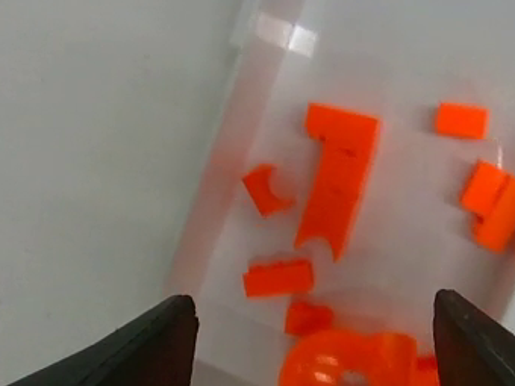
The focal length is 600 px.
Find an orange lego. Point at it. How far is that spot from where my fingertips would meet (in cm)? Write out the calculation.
Where the fingertips would meet: pixel (313, 305), depth ≈ 14.9 cm
Orange lego: pixel (293, 276), depth ≈ 21.4 cm
Forward = object depth - fingertip depth = 21.4 - 14.9 = 6.5 cm
Right of the fingertips ≈ -1.0 cm
Down from the fingertips ≈ -0.2 cm
Straight-line distance = √(forward² + right² + down²) = √(6.5² + (-1.0)² + (-0.2)²) = 6.6 cm
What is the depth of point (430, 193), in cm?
20.7
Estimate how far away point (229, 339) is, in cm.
22.6
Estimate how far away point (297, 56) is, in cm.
21.0
